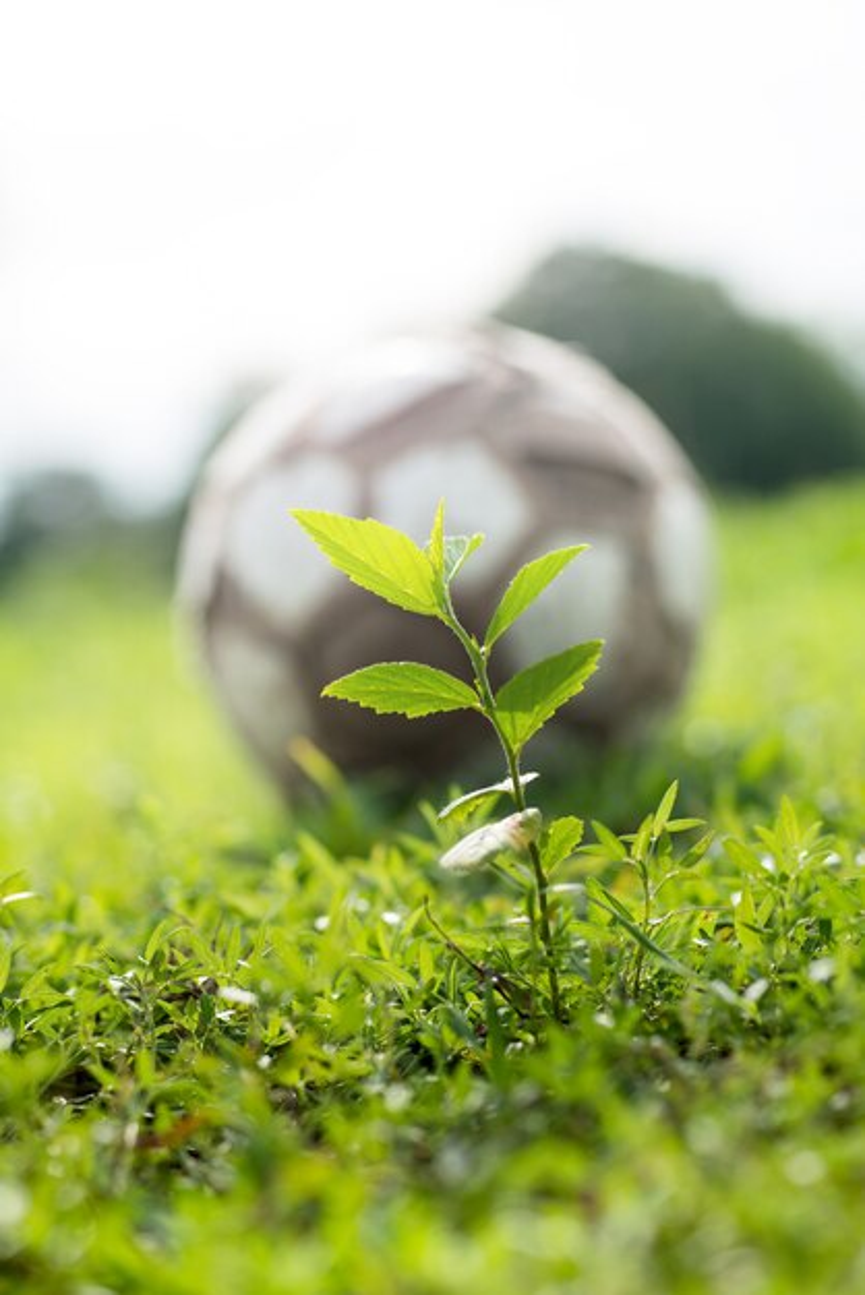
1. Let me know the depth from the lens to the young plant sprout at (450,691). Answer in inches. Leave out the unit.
19.9
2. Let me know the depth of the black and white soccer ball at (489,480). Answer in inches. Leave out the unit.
37.0
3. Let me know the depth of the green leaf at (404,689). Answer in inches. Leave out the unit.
20.0
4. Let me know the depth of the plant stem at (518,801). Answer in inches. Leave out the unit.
20.0
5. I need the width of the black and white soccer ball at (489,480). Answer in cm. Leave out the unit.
23.1
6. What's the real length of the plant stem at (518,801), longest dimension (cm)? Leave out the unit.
9.5
